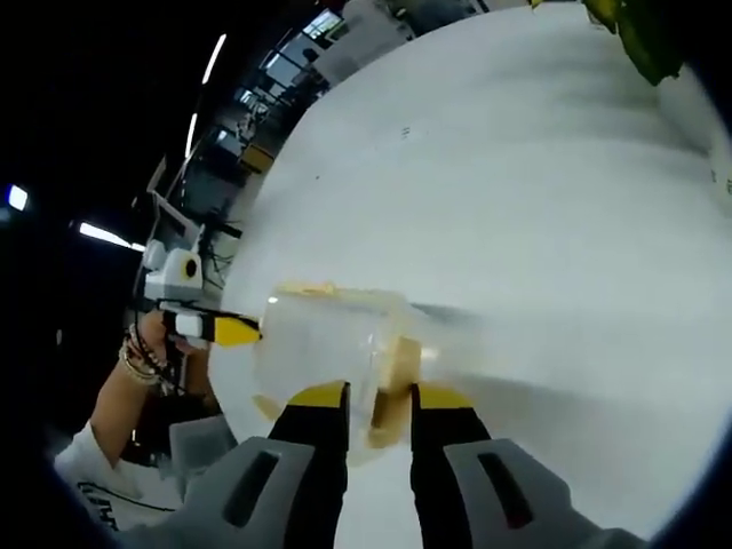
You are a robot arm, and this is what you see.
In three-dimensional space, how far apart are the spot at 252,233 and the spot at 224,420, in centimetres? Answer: My estimate is 54.9 cm.
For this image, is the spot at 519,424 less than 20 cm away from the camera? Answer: Yes
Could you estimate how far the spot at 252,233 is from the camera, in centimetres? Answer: It's 67.1 cm away.
